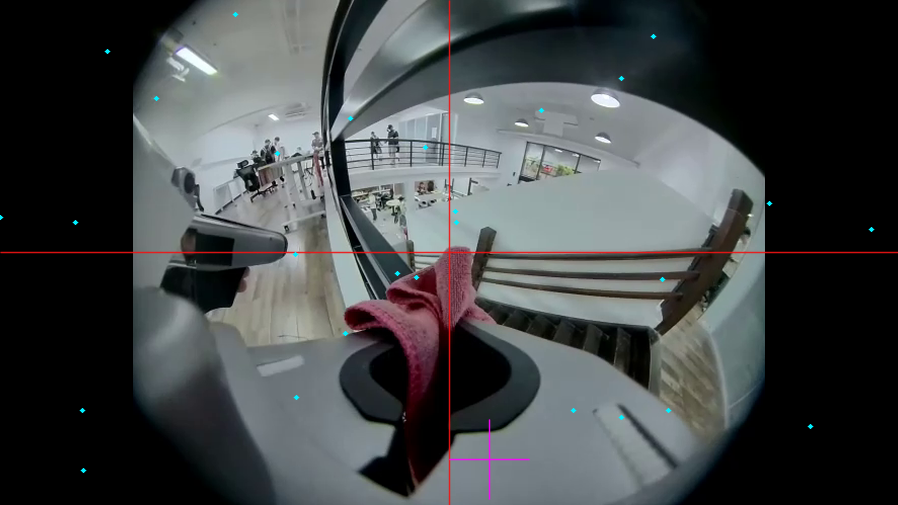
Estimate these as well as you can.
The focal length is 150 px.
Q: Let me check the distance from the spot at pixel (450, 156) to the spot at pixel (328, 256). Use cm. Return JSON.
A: {"result_cm": 547}
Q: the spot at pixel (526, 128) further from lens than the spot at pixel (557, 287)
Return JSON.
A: {"result": true}
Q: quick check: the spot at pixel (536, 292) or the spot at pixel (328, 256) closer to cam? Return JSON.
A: {"result": "spot at pixel (328, 256)"}
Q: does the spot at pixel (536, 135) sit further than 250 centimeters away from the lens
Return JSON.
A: {"result": true}
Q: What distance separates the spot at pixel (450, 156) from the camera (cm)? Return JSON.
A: {"result_cm": 498}
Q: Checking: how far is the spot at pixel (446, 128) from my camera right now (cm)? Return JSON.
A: {"result_cm": 462}
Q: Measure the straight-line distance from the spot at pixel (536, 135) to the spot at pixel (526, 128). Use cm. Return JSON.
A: {"result_cm": 52}
